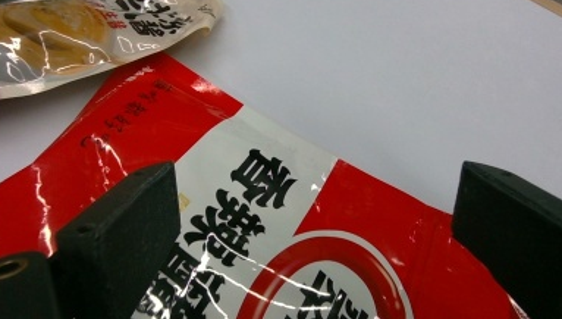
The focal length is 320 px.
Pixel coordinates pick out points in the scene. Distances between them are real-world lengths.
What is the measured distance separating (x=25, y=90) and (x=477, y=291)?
209mm

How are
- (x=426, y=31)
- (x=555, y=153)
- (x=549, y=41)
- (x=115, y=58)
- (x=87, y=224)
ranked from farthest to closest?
(x=549, y=41), (x=426, y=31), (x=555, y=153), (x=115, y=58), (x=87, y=224)

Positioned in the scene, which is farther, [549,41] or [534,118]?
[549,41]

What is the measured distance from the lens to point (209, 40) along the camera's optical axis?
0.199 meters

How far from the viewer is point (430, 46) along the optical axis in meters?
0.236

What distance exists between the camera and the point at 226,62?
19.2 cm

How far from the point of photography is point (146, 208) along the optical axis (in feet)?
0.251

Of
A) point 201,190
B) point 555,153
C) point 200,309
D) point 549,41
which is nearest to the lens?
point 200,309

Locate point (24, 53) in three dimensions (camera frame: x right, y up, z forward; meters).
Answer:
(-0.113, 0.047, 0.141)

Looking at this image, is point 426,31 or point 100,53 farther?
point 426,31

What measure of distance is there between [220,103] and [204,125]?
24 mm

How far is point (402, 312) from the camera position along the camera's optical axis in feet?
0.407

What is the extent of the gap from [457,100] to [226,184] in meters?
0.164

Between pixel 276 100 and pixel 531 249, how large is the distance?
0.457ft

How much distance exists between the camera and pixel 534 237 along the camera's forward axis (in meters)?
0.066

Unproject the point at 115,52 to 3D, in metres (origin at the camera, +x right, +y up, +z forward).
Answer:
(-0.081, 0.052, 0.156)

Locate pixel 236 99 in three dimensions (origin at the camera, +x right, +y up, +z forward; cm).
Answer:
(-2.4, 3.4, 17.8)

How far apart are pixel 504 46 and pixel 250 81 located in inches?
8.53

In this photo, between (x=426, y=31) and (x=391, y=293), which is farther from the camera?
(x=426, y=31)

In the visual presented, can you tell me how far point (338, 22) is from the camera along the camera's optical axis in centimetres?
23.2

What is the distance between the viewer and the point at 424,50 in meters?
0.231

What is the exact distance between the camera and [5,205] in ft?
0.346

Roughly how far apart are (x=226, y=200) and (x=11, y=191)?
73 mm
